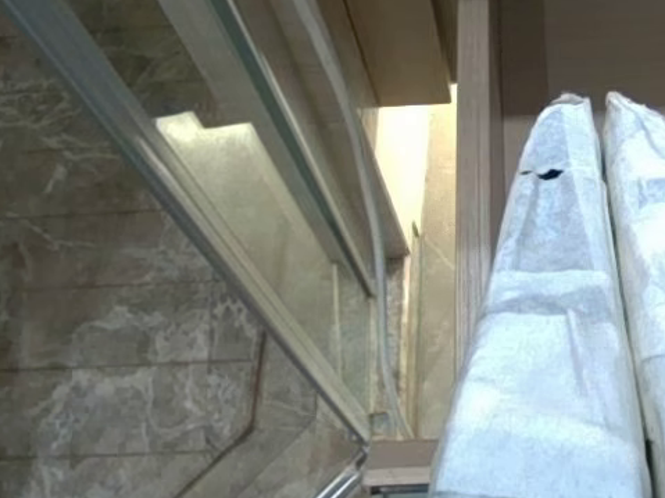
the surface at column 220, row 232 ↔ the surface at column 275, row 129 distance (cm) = 14
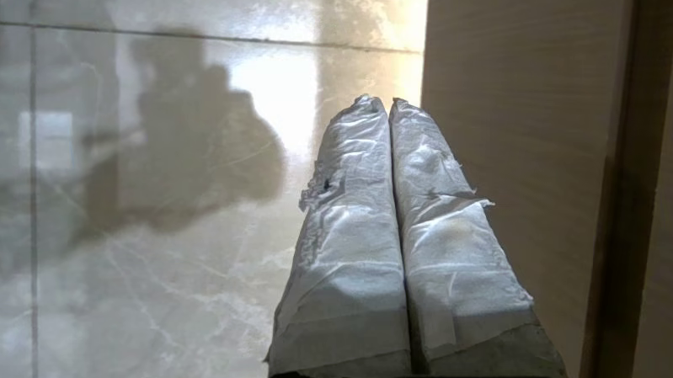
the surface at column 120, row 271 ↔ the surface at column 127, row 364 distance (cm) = 12
